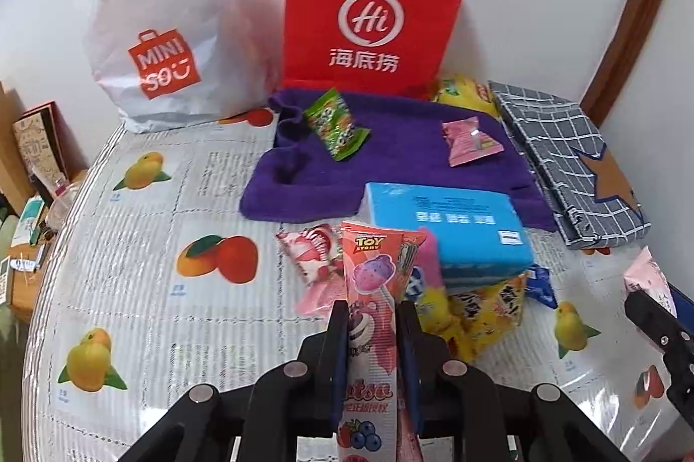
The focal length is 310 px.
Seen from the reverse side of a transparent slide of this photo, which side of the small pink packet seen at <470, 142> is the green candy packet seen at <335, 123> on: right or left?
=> right
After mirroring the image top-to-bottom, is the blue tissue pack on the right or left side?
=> right
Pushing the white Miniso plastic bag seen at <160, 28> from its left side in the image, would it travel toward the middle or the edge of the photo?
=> the middle
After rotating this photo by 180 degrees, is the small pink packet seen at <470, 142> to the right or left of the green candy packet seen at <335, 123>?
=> left
